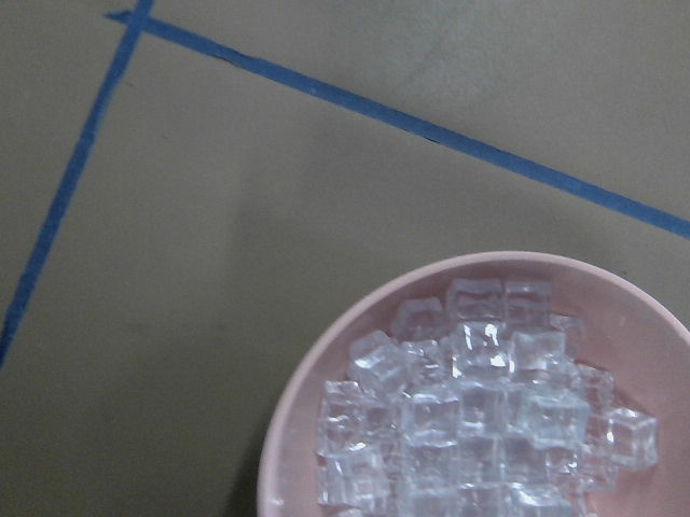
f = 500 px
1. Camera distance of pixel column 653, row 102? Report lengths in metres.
Approx. 0.306 m
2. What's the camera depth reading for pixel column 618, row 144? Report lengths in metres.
Approx. 0.305 m
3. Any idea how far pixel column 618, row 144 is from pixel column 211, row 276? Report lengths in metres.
Approx. 0.260 m
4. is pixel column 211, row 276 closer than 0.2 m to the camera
No
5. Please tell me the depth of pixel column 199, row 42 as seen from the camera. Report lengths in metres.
Approx. 0.299 m
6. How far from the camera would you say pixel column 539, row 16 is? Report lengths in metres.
Approx. 0.306 m
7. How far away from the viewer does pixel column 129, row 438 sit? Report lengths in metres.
Approx. 0.296 m
